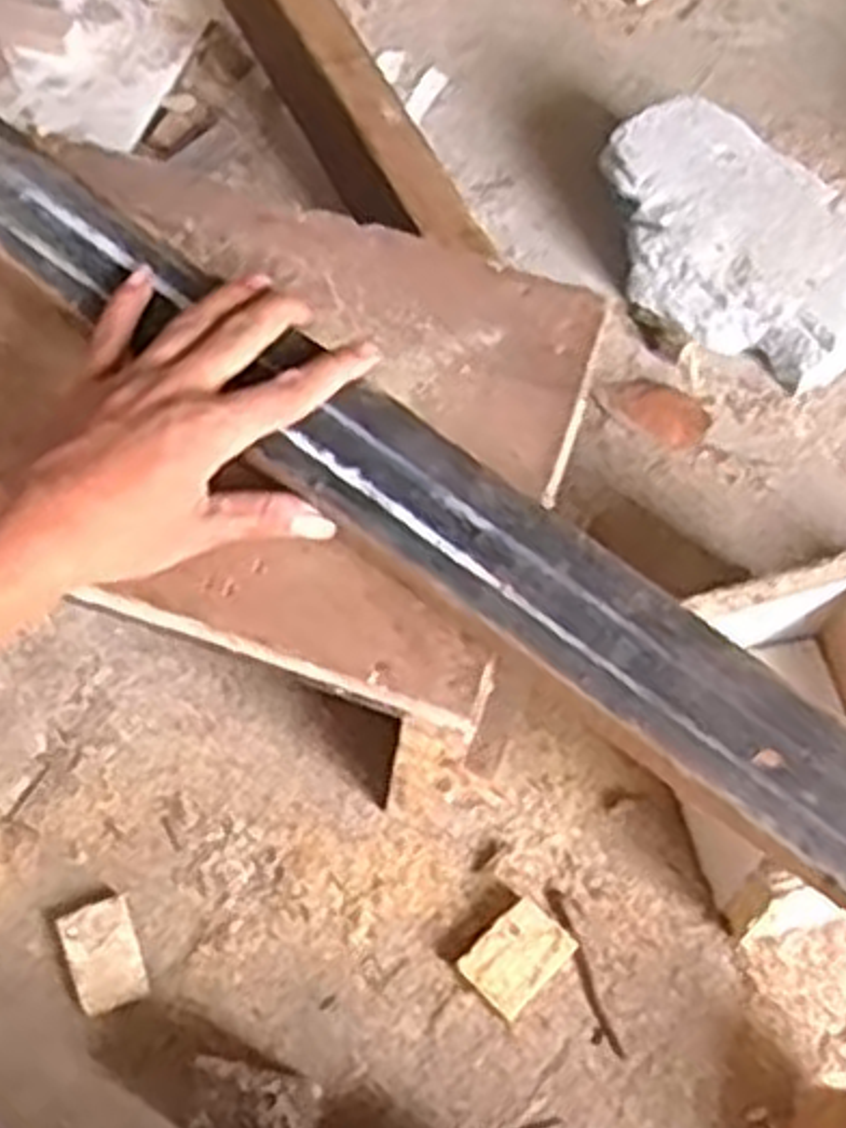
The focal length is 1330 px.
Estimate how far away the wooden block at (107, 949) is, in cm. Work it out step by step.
Edges: (86, 902), (119, 1009)
Actual size ≈ 5.9 cm
Apparent size = √((119 - 86)² + (1009 - 902)²) = 112 px
Depth = focal length · actual size / apparent size = 1330 · 5.9 / 112 = 70.1 cm
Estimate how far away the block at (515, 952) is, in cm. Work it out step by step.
Edges: (555, 918), (478, 997)
Actual size ≈ 5.8 cm
Apparent size = √((555 - 478)² + (997 - 918)²) = 110 px
Depth = focal length · actual size / apparent size = 1330 · 5.8 / 110 = 70.1 cm
